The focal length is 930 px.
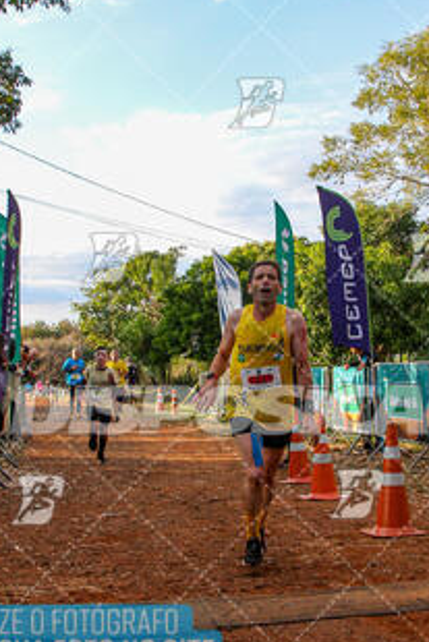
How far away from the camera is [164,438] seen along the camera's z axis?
842 inches

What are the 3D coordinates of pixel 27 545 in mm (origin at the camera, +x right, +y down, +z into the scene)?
(-1353, 1634, 6886)

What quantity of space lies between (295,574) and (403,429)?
8.41 metres

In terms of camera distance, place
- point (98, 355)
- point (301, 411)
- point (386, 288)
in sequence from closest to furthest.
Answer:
point (301, 411) → point (98, 355) → point (386, 288)

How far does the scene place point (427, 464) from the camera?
12.9 m

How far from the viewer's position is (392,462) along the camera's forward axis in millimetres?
7046

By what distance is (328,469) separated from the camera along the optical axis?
944 cm

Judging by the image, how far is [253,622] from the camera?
4458 millimetres

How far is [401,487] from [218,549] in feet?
5.40

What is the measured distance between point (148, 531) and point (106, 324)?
7326cm

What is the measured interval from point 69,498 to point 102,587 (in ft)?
15.7

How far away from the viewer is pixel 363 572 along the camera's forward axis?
18.6 ft

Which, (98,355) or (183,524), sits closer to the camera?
(183,524)

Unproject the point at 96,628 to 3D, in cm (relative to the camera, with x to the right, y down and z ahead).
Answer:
(-54, 142, 438)

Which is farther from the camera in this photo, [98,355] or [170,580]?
[98,355]

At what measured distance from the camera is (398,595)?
5006 mm

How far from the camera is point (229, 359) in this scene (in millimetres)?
6741

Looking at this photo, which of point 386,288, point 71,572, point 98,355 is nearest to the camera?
point 71,572

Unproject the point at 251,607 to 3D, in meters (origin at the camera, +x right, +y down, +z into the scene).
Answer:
(0.19, 1.45, 4.74)

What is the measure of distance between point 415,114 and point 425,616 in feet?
73.8

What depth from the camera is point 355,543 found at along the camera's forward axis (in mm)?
6737

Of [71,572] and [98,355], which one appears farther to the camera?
[98,355]

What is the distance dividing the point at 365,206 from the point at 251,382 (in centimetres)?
2760
